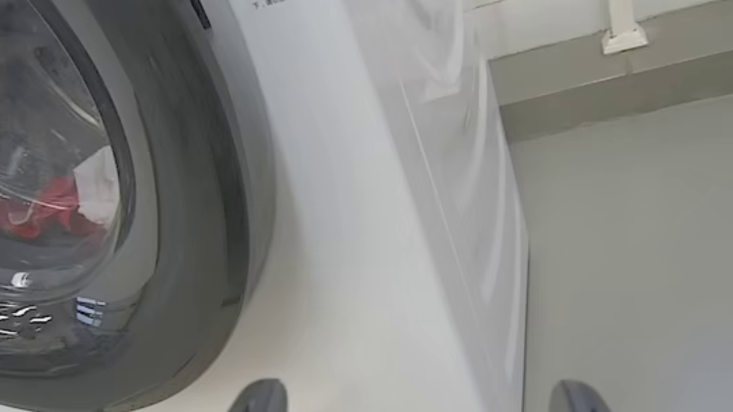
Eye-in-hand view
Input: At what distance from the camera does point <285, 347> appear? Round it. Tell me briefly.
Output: 49 cm, roughly.
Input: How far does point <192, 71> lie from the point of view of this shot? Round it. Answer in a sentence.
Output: Point <192, 71> sits about 34 cm away.
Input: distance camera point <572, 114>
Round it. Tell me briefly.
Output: Depth: 108 cm.
